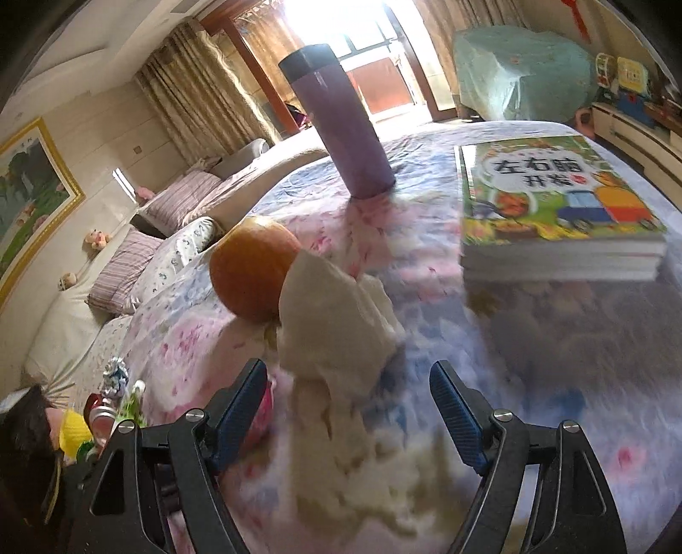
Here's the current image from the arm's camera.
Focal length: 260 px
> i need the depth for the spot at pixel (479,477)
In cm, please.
7.8 cm
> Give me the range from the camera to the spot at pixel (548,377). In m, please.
0.092 m
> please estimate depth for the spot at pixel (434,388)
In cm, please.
10.3 cm
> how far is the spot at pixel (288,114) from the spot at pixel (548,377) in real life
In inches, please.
96.8 in
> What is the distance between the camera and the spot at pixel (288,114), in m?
1.867 m
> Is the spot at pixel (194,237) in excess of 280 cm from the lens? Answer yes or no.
no
